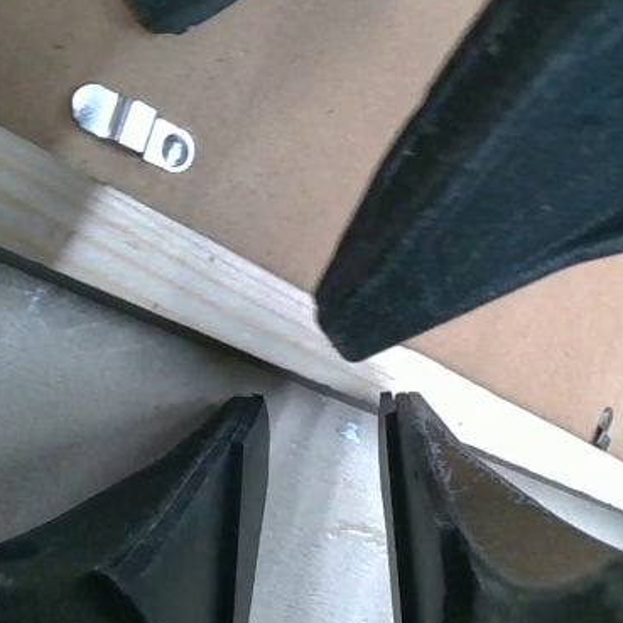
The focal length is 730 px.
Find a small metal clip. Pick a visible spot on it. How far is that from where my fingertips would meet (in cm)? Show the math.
Where the fingertips would meet: at (327, 412), depth ~ 14.8 cm
Small metal clip: at (113, 117), depth ~ 11.7 cm
Forward = object depth - fingertip depth = 11.7 - 14.8 = -3.1 cm
Right of the fingertips ~ -3.3 cm
Down from the fingertips ~ -5.3 cm
Distance = sqrt(forward**2 + right**2 + down**2) = sqrt((-3.1)**2 + (-3.3)**2 + (-5.3)**2) = 7.0 cm
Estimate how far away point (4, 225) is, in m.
0.099
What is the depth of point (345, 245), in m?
0.075
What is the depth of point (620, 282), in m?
0.252
